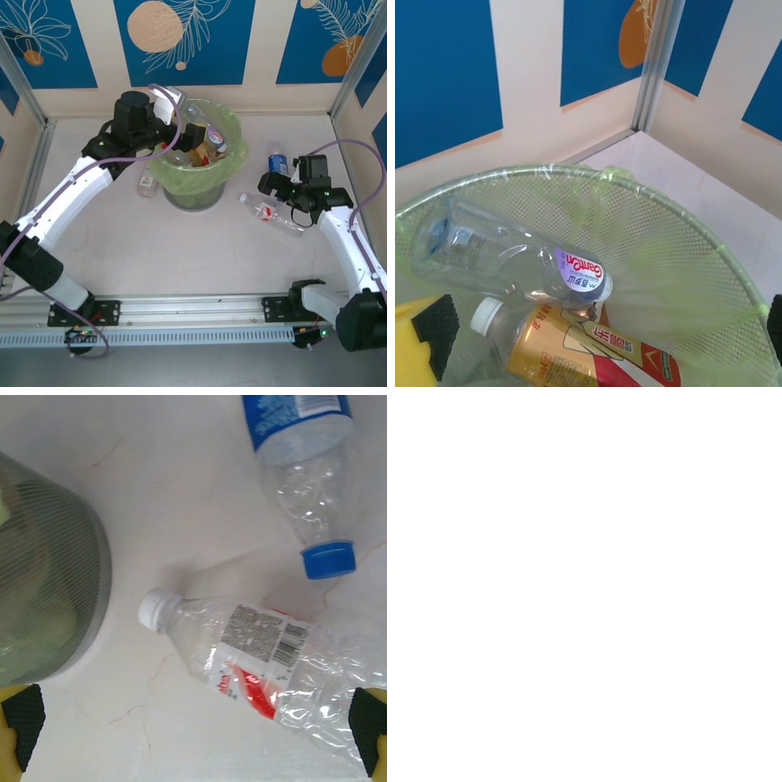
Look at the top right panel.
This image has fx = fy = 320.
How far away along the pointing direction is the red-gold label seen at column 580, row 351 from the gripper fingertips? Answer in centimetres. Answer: approximately 10.3 cm
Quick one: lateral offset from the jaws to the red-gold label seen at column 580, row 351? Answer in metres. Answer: 0.022 m left
